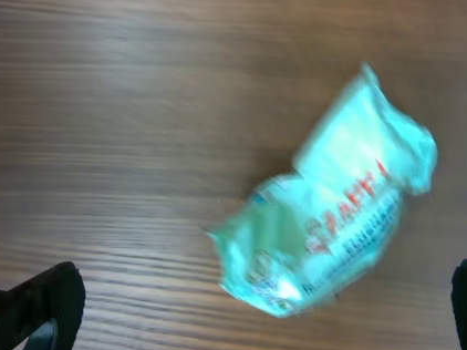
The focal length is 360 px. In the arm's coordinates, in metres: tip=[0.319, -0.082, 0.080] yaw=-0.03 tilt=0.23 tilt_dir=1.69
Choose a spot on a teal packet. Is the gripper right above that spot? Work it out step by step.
Teal packet: at (304, 238)
Spot straight below the gripper: (272, 203)
Error right in the image ~ 0.013 m
Error up in the image ~ -0.012 m
Image right, in the arm's axes = (cos(yaw), sin(yaw)) = (cos(-0.03), sin(-0.03)) = (1.000, -0.030)
Image up, in the arm's axes = (-sin(yaw), cos(yaw)) = (0.030, 1.000)
Move = error right * image right + error up * image up = 0.013 * (1.000, -0.030) + (-0.012) * (0.030, 1.000) = (0.013, -0.012) m
Goal = tip + move = (0.319, -0.082) + (0.013, -0.012) = (0.332, -0.094) m
Length of the move = sqrt(0.013**2 + (-0.012)**2) = 0.018 m
Lined up (within 0.02 m)? 0.018 < 0.02, so yes
